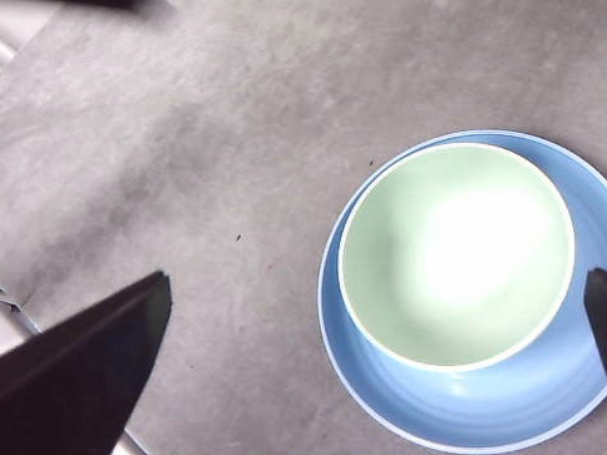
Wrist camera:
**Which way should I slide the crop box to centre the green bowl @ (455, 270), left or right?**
right

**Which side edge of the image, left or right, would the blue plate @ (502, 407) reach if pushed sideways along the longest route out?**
left

